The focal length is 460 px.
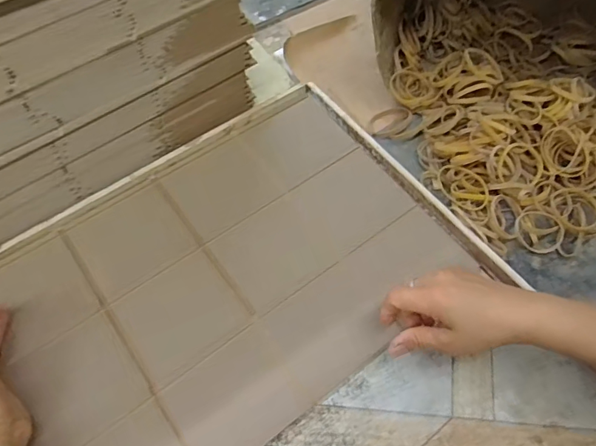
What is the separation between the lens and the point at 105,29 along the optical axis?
0.453 m

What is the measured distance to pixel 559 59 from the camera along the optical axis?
1.910 feet

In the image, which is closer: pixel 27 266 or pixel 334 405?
pixel 334 405

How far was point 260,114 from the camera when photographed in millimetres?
607

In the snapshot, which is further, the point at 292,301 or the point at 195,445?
the point at 292,301

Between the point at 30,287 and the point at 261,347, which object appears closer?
the point at 261,347

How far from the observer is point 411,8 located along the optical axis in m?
0.608

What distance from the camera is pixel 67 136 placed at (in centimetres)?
50.3

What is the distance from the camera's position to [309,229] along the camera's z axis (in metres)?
0.520

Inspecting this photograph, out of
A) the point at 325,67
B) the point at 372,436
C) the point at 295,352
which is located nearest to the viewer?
the point at 372,436

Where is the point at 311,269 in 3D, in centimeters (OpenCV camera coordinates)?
(1.6, 5.0, 49.4)

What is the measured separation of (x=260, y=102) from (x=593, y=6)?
470 mm

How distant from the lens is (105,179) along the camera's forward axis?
563 mm

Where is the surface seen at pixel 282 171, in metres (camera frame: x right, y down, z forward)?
(-0.015, -0.061, 0.563)

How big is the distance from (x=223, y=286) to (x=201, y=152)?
185 mm

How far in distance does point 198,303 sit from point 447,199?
0.947 feet

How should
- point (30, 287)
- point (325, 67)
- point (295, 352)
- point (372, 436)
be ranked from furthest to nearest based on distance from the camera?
point (325, 67)
point (30, 287)
point (295, 352)
point (372, 436)

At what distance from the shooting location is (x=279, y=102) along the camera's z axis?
61.5cm

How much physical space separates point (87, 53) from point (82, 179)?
145 mm

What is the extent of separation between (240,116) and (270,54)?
132mm

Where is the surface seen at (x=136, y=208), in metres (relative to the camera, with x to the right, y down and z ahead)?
(-0.175, -0.016, 0.556)

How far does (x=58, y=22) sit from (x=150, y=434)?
0.360 metres

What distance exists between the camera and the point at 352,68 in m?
0.658
